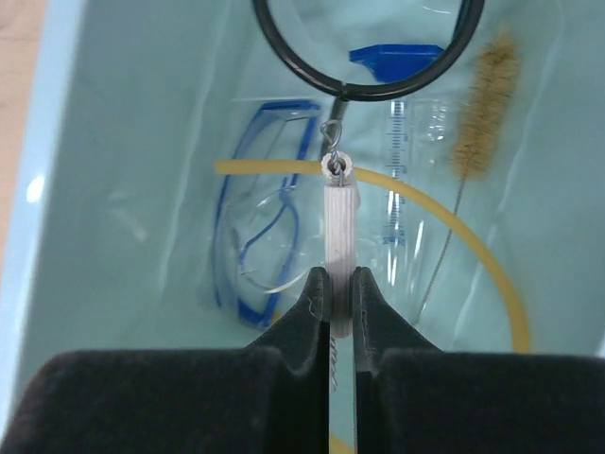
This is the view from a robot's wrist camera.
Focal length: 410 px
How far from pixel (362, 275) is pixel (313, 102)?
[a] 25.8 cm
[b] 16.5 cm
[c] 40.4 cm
[b]
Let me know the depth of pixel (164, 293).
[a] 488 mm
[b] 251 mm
[b]
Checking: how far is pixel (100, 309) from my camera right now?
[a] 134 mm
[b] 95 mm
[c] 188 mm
[c]
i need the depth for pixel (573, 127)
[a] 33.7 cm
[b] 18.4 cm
[b]
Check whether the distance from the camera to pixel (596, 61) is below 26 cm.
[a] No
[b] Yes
[b]
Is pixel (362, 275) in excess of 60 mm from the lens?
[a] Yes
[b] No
[a]
